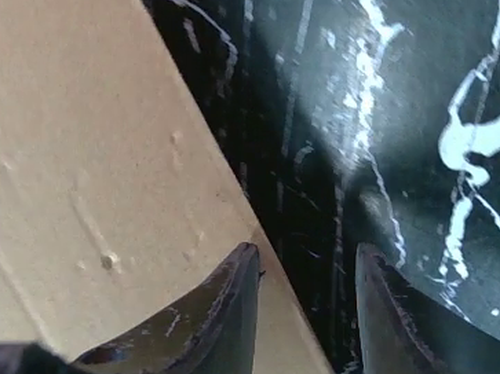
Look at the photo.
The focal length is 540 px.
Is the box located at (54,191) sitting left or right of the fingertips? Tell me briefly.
Hmm, left.

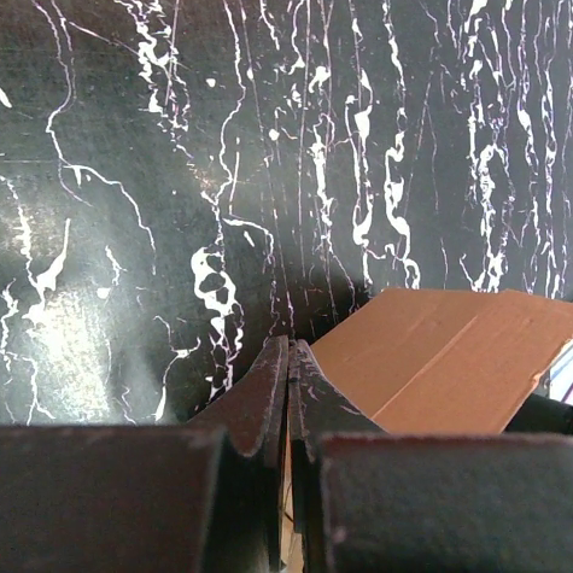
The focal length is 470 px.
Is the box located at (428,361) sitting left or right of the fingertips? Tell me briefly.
Hmm, right.

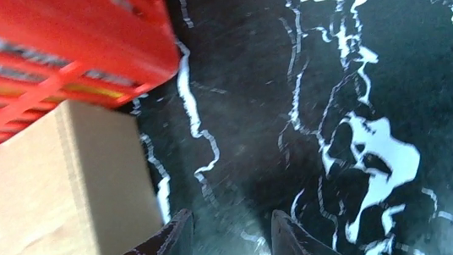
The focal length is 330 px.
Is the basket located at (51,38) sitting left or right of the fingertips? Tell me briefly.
Hmm, left.

